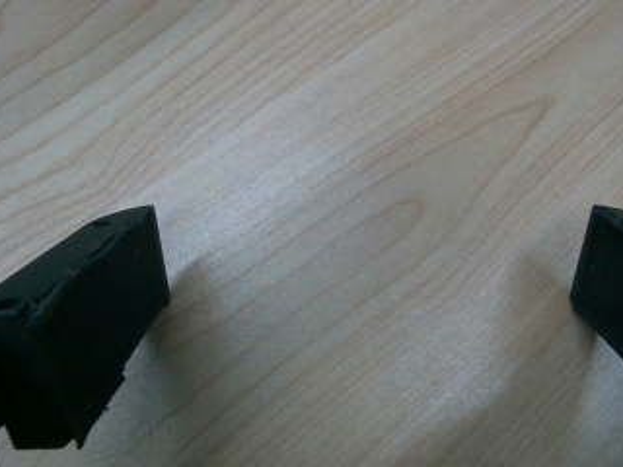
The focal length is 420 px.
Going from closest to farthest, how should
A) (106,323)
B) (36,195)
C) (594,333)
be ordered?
(106,323)
(594,333)
(36,195)

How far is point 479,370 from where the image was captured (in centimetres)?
9.0

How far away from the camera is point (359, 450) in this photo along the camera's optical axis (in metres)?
0.086

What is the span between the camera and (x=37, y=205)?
111 mm

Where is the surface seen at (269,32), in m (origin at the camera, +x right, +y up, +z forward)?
(-0.013, 0.061, 0.129)

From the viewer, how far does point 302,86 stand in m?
0.121

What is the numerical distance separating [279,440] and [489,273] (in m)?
0.060

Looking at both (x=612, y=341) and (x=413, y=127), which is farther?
(x=413, y=127)

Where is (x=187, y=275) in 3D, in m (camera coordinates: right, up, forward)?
(-0.029, -0.010, 0.102)

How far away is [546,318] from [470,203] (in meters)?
0.033

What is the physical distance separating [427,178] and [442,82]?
0.105 feet

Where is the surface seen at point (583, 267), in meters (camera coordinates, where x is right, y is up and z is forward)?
(0.055, -0.007, 0.081)

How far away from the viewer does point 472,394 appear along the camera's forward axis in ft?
0.291

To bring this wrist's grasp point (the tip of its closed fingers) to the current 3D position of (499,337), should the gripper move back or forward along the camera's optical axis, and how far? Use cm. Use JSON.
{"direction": "back", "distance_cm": 1.8}

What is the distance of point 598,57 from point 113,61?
5.66 inches

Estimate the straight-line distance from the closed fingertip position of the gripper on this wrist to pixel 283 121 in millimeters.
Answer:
42

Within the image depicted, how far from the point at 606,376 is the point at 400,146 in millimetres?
73

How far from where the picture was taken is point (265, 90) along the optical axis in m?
0.121

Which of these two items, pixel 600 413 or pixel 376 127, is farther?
pixel 376 127

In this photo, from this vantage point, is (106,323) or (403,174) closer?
(106,323)

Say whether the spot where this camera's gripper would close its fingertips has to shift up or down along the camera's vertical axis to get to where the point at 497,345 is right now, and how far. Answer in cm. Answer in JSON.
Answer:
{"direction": "down", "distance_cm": 2.3}

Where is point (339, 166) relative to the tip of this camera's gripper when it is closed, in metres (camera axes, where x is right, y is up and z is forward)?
(-0.010, 0.020, 0.000)

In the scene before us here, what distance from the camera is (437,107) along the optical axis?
0.381 ft

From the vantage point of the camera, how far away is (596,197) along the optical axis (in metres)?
0.104

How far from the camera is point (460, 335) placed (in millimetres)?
93

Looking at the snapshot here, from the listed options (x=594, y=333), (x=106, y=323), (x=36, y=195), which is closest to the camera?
(x=106, y=323)
